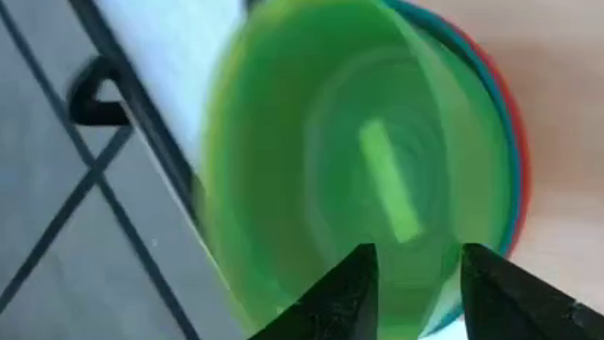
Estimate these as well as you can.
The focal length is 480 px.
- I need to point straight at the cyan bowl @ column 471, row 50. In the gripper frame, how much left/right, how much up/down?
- right: 1.8 cm; up: 4.4 cm
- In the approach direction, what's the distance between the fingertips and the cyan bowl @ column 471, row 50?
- 5.0 cm
